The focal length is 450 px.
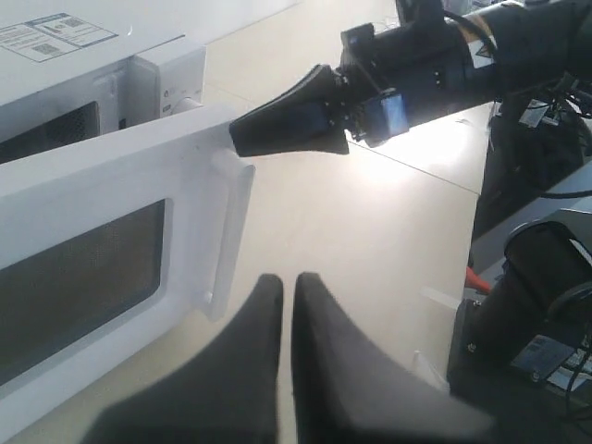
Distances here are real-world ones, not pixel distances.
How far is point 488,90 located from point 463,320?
13.03 inches

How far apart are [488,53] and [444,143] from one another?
0.671 m

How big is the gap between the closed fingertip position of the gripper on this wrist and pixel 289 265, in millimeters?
487

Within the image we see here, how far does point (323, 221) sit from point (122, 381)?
0.351m

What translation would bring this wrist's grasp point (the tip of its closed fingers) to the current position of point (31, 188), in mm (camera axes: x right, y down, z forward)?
(-149, -39, 138)

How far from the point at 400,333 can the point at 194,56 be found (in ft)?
1.281

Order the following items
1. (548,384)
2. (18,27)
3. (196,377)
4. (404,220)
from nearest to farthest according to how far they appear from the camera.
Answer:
(196,377)
(18,27)
(548,384)
(404,220)

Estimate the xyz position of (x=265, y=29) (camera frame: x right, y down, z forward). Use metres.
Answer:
(-0.080, -0.489, 1.300)

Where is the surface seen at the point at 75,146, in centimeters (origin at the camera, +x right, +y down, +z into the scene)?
(-14.0, -3.5, 29.3)

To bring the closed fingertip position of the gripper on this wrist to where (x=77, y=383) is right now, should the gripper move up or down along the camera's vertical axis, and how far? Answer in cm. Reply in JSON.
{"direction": "down", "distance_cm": 13.0}

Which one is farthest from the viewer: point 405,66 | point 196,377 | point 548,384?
point 548,384

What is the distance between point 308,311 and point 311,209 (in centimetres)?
61.2

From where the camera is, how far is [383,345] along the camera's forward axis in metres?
0.535

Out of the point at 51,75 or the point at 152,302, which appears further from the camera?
the point at 152,302

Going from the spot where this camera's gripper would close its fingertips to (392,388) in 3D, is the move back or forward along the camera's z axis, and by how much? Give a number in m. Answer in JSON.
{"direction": "back", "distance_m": 0.055}

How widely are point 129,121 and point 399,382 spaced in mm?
422

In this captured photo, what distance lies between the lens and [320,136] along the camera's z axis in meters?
0.342

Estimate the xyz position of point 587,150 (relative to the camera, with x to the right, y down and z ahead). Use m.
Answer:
(0.727, -0.126, 1.139)

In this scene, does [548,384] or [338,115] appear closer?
[338,115]

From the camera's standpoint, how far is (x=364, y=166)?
82.9 centimetres

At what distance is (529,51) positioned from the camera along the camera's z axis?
12.42 inches

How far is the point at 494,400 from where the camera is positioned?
493mm

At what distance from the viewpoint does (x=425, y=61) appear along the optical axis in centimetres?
31.4

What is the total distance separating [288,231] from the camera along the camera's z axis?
0.654 m

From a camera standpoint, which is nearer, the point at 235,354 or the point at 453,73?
the point at 235,354

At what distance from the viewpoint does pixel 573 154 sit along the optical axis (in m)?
1.143

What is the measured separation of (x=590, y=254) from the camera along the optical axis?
1.466ft
